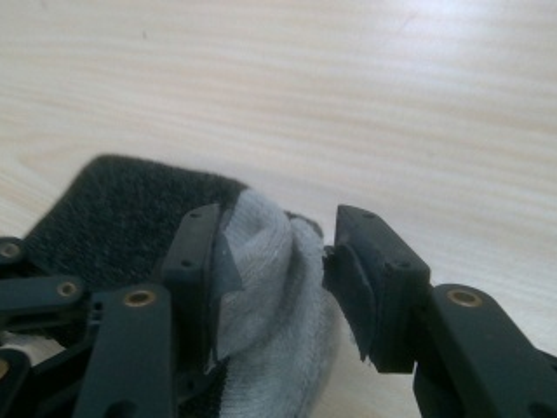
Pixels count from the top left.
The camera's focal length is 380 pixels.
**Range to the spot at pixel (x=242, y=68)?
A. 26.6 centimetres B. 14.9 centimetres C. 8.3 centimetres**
A

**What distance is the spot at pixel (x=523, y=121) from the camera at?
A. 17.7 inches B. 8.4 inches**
B

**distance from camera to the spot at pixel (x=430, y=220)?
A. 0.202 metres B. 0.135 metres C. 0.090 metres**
A

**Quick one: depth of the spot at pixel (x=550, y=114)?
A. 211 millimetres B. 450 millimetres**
A

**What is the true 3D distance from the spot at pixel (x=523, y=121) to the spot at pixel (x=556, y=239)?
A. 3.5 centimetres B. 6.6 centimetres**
B

